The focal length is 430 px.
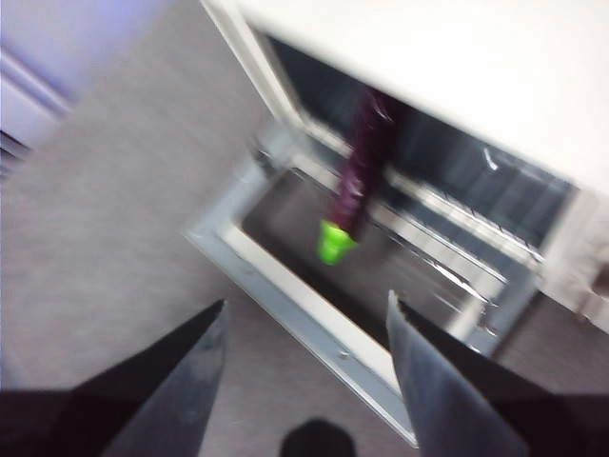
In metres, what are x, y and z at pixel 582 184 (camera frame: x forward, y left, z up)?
(0.193, -0.121, 0.019)

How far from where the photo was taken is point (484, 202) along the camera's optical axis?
1.184ft

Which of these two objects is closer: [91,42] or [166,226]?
[166,226]

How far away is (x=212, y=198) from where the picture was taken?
499 millimetres

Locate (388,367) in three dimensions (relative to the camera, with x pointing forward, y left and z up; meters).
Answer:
(0.343, -0.061, -0.112)

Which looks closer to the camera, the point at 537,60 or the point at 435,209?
the point at 537,60

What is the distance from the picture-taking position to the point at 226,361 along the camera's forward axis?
426 mm

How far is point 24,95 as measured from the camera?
114.0 cm

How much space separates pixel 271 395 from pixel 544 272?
25.7cm

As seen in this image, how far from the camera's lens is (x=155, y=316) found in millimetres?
466

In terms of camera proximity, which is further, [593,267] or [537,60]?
[593,267]

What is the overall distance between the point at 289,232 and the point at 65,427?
1.326 ft

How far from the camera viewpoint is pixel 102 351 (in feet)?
1.54

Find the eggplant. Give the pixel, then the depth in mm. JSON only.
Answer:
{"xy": [358, 176], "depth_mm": 342}

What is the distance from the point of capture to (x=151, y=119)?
56.9 centimetres

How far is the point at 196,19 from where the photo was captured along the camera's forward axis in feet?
2.00

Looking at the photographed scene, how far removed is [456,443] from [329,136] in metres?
0.36

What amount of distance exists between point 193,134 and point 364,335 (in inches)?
13.24
